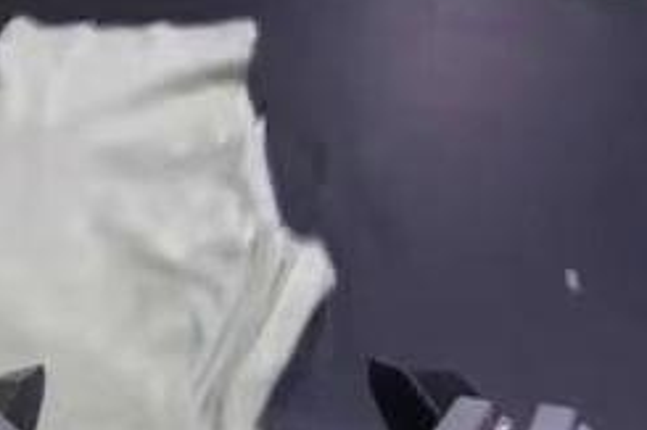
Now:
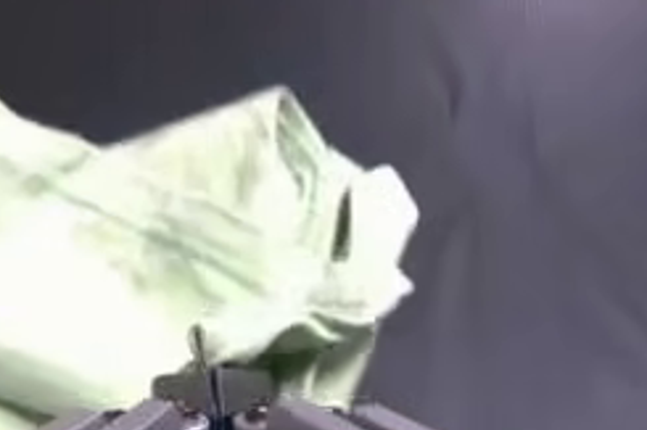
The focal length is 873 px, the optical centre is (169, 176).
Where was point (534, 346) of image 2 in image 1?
[395, 338]
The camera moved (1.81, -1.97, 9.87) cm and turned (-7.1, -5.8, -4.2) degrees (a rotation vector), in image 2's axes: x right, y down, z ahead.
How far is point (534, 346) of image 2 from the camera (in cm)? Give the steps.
Match in image 1: (395, 338)
Lens distortion: small
Without the rotation = (395, 338) rotated by (7.1, 5.8, 4.2) degrees = (479, 251)
Disparity in y = 251 - 346 = -95 px
Pixels from centre = 251 - 176 = 75 px
Depth = (focal length * move down - pixels from centre * move ahead) / disparity = (873 * (-1.97) - 75 * 9.87) / (-95) = (-1719.81 - 740.25) / (-95) = -2460.06 / (-95) = 25.9 cm
